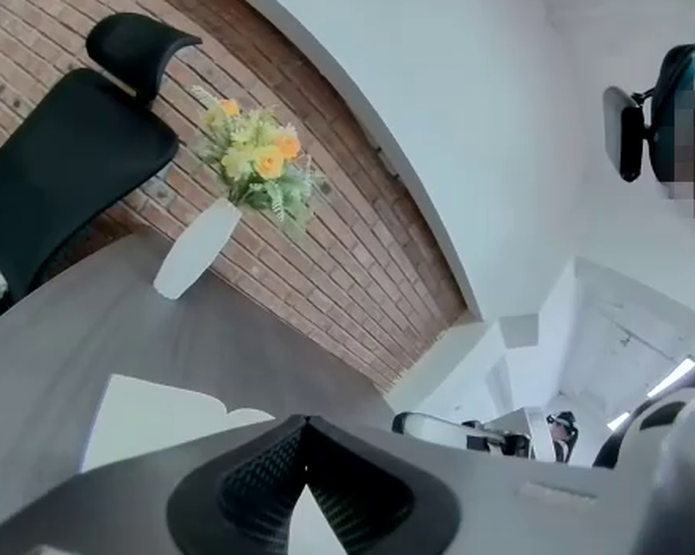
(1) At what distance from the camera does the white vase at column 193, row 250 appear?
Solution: 15.1 in
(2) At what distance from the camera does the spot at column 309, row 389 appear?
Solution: 20.8 in
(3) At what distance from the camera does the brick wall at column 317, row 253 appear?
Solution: 32.6 in
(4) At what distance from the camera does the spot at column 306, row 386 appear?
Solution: 20.8 in
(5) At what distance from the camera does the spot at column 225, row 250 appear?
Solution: 27.1 in
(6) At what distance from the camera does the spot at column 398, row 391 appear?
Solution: 51.2 in
